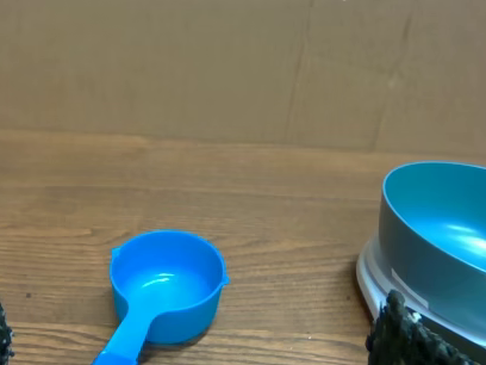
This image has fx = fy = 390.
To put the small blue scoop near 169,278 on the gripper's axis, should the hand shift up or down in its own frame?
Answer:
Down.
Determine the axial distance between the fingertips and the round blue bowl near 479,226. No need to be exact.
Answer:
Approx. 23 centimetres.
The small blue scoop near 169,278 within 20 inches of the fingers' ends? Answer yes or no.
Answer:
Yes.
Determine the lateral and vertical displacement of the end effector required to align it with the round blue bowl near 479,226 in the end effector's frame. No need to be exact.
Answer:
Right by 26 centimetres; down by 12 centimetres.
